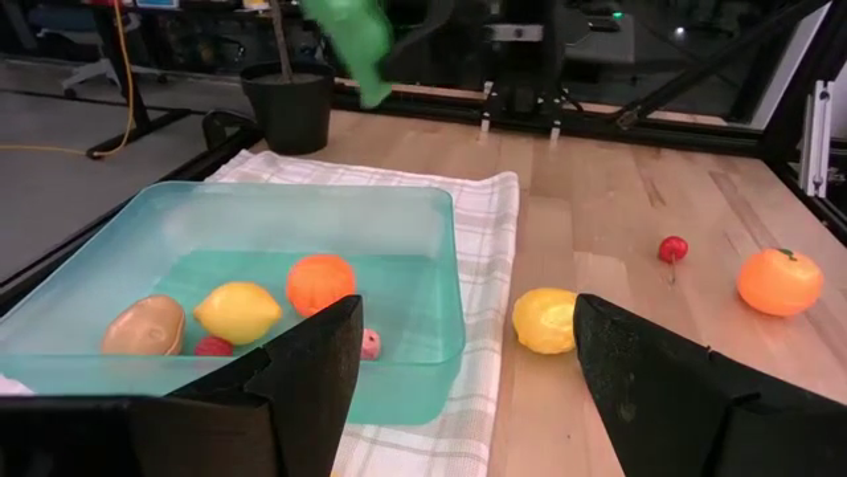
- With x increasing rightward, is the step dx from the image centre to the lemon positive?
(A) no (B) yes
- (A) no
- Turning the photo upside down by flipping it top to bottom, on which side would the potato appear, left or right?
(A) left (B) right
- (A) left
